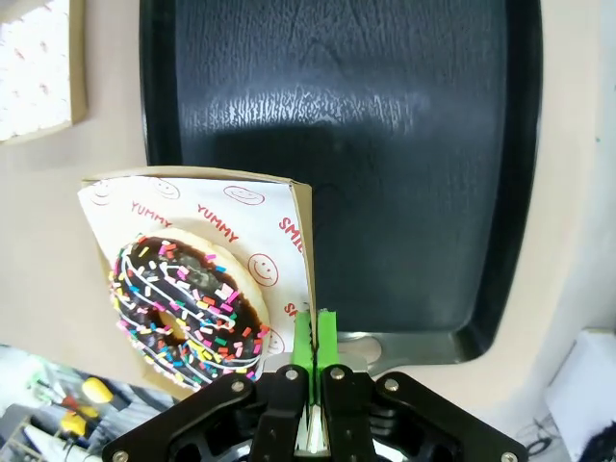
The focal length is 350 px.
Query: Guess how far the paper-lined cardboard box at pixel (289, 207) is from the lens. (in centimetres)
Result: approx. 13.2 cm
Query: What's the z-distance of the spot at pixel (491, 204) from the camera (centimetres)?
Result: approx. 25.3 cm
Query: What is the distance between the camera and the spot at pixel (605, 239) (centimetres)?
Result: approx. 111.5 cm
